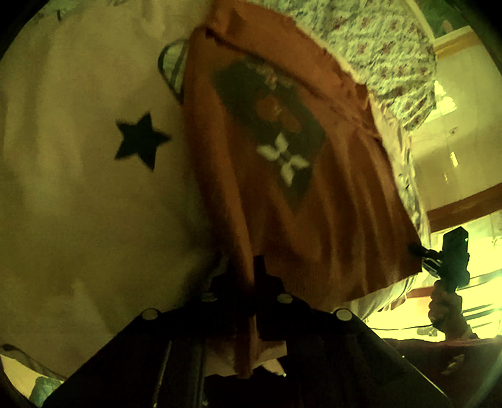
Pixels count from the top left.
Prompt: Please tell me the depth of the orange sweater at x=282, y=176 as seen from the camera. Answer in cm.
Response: Roughly 18.8 cm.

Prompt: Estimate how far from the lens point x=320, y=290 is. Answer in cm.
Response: Roughly 17.8 cm.

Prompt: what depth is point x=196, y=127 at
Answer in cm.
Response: Roughly 14.2 cm.

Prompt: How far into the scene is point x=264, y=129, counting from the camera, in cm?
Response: Roughly 18.9 cm.

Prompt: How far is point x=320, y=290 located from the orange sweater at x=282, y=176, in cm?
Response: Roughly 12.3 cm.

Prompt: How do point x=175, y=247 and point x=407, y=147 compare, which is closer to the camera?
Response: Point x=175, y=247.

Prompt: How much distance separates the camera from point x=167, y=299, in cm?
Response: Roughly 11.1 cm.

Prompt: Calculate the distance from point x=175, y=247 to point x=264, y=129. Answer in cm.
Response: Roughly 14.4 cm.

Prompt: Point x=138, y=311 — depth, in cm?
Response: Roughly 9.9 cm.

